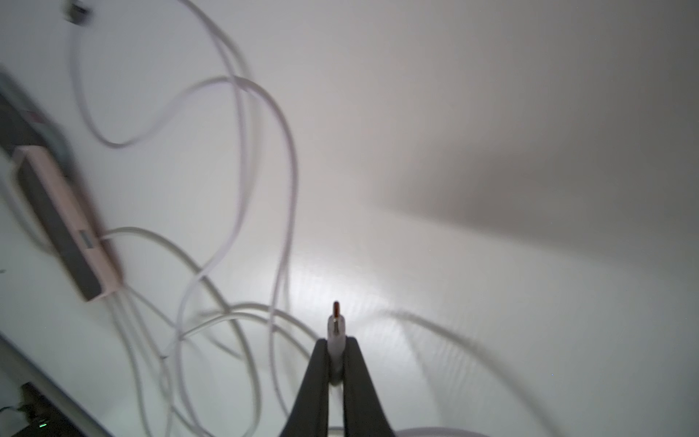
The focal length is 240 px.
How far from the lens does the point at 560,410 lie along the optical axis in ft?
0.40

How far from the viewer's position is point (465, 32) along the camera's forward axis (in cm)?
10.9

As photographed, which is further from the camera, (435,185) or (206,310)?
(206,310)

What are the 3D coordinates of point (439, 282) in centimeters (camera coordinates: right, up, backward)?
(5.5, -3.4, -13.3)

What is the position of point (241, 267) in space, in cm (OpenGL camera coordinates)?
(-7.3, -3.7, -18.4)

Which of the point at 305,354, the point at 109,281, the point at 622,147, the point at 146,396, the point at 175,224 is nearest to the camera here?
the point at 622,147

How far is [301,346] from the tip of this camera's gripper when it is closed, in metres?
0.09

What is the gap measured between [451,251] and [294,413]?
0.10 meters

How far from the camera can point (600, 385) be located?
0.12m

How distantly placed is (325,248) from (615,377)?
15.1cm

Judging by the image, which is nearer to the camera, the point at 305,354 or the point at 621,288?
the point at 621,288

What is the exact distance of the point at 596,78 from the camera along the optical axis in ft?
0.32

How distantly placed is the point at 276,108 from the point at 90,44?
0.18 metres

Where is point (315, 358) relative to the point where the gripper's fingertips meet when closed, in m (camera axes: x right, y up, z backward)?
(-0.008, 0.010, 0.021)

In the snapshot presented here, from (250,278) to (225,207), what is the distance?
5.2 centimetres

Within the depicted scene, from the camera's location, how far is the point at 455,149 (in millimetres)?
119

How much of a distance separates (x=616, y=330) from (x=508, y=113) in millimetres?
102

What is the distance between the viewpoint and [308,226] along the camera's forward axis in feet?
0.51

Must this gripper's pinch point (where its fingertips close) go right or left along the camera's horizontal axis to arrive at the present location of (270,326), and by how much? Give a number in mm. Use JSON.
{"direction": "left", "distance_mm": 52}

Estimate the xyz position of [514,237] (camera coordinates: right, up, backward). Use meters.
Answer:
(0.084, -0.010, -0.117)

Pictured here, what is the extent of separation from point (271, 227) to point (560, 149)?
0.16m

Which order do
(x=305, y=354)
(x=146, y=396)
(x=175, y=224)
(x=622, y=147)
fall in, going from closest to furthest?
(x=622, y=147) → (x=305, y=354) → (x=175, y=224) → (x=146, y=396)

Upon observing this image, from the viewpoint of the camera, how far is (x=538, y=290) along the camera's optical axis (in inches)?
4.62

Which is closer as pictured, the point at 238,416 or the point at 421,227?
the point at 421,227

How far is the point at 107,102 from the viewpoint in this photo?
20.4 centimetres

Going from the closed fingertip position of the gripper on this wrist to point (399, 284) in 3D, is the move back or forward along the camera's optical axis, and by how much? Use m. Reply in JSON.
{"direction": "forward", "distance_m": 0.046}

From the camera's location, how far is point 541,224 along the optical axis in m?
0.11
